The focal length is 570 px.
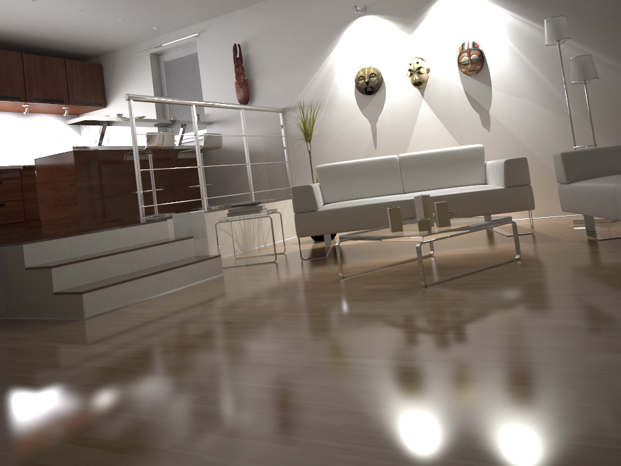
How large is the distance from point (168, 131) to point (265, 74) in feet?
6.04

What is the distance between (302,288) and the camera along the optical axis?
10.8 feet

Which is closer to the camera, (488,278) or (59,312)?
(488,278)

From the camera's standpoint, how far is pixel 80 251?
3.78 meters

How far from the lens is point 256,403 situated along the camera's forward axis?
5.40ft

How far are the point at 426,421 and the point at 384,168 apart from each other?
3.62m

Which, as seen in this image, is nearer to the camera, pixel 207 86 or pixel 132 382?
pixel 132 382

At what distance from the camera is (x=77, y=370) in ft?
7.24

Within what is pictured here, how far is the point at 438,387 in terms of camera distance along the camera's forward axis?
1589mm

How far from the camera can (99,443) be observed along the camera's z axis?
152 centimetres

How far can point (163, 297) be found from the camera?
3591 millimetres

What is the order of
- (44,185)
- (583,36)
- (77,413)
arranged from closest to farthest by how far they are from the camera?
(77,413) → (583,36) → (44,185)

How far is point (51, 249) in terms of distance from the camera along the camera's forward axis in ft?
11.8

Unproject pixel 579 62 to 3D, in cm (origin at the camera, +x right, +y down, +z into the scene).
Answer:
(210, -132, 428)

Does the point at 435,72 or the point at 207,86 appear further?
the point at 207,86

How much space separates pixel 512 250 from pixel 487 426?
99.0 inches

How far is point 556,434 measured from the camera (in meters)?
1.25

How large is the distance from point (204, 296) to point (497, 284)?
1661mm

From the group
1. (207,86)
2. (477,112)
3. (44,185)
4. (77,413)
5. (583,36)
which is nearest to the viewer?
(77,413)

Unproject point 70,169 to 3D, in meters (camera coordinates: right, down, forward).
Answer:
(-2.37, -0.62, 5.54)

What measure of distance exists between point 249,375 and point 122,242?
2.50 metres

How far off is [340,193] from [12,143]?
496cm

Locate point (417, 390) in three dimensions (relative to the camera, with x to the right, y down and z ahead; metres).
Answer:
(0.28, 0.41, 1.59)
